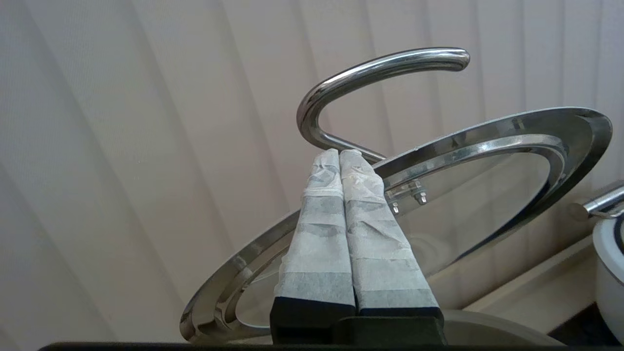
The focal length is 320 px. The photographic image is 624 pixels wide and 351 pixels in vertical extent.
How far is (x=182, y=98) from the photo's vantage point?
0.930 ft

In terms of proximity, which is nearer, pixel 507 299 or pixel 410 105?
pixel 410 105

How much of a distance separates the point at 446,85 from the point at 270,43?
21.0 cm

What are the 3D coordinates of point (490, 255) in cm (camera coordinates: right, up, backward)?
(26.6, -11.2, -47.5)

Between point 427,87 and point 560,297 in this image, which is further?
point 560,297

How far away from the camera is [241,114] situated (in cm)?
30.4

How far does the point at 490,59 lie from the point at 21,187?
0.50 m

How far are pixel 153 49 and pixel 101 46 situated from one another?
38 mm

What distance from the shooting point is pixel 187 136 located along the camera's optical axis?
0.965ft

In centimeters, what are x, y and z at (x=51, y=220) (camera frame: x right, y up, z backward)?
(-23.1, -3.5, -27.9)

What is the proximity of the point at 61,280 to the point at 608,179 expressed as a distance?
0.73 metres

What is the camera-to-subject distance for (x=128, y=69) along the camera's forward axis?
0.26 meters

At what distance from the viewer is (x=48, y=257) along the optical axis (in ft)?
0.94

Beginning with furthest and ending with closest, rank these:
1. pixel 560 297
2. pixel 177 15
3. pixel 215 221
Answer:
pixel 560 297, pixel 215 221, pixel 177 15

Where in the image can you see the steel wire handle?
(380, 66)

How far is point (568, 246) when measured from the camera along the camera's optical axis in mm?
492

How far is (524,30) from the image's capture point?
0.38 m

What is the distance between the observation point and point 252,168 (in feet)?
1.06
